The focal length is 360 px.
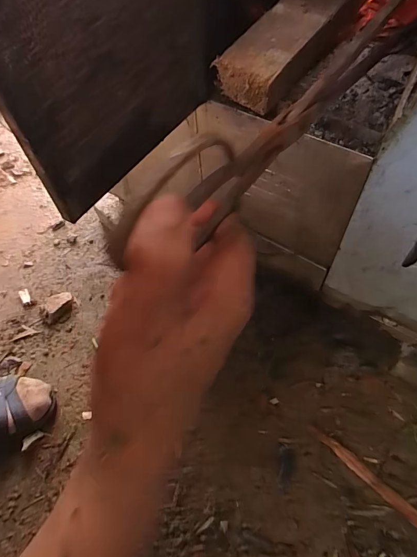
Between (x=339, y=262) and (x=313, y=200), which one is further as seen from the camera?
(x=339, y=262)

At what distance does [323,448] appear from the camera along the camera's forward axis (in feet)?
1.75

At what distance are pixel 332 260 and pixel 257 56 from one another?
0.25 metres

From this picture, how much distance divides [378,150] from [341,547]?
47.9 cm

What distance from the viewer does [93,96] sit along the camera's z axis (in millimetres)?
251

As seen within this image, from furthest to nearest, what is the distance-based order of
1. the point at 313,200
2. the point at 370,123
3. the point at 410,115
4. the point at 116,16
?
the point at 313,200 → the point at 370,123 → the point at 410,115 → the point at 116,16

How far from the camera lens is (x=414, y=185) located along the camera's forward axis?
31.0 centimetres

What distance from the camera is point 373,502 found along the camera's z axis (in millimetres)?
493

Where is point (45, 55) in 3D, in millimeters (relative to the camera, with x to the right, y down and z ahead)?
(-93, -128, 205)

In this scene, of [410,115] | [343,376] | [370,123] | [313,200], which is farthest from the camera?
[343,376]

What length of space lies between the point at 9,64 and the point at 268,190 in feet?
0.95

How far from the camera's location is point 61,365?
623 millimetres

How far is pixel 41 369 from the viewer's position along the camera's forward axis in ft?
2.03

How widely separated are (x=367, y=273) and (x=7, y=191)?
0.80m

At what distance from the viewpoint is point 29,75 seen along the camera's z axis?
0.20 meters

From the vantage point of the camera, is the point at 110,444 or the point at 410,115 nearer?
the point at 110,444

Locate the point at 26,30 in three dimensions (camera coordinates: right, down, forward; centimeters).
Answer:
(-9.6, -13.2, 18.9)

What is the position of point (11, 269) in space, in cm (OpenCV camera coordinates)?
(-38.2, -2.1, 72.8)

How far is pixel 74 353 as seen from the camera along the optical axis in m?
0.63

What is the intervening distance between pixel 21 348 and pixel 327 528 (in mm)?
534

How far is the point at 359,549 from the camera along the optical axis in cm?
47.2

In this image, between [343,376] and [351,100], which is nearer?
[351,100]

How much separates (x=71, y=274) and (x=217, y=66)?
0.51m
